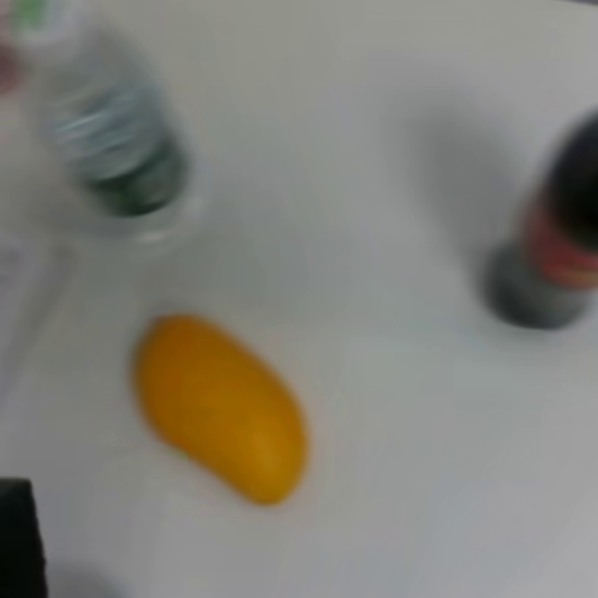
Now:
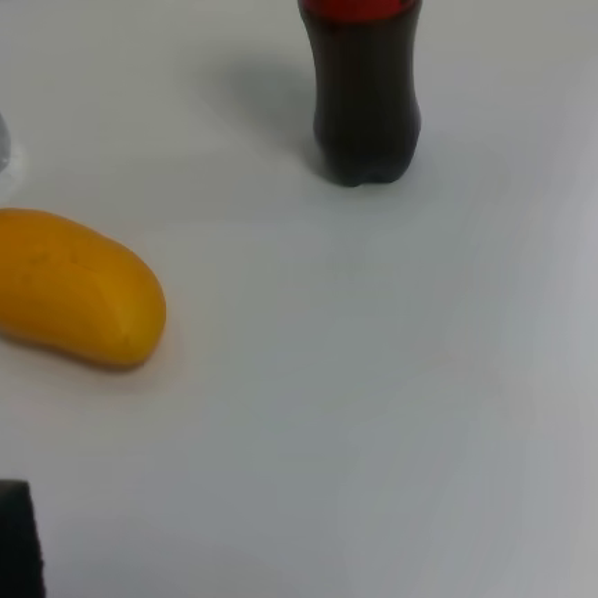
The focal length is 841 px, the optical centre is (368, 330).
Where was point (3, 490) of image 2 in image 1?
on the gripper
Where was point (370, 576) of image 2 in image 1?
out of view
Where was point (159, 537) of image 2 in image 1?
out of view
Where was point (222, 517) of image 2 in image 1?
out of view
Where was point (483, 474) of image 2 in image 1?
out of view
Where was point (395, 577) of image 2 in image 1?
out of view
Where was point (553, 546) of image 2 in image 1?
out of view
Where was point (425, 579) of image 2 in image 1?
out of view
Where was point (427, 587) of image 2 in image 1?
out of view
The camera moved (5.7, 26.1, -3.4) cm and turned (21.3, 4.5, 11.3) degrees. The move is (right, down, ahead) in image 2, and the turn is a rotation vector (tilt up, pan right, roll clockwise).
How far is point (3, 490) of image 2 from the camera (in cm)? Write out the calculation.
Same point in image 1: it moves with the camera, so can't triangulate
Depth ~ 11.1 cm
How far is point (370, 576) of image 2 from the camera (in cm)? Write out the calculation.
Same point in image 1: out of view, so can't triangulate
Depth ~ 36.8 cm
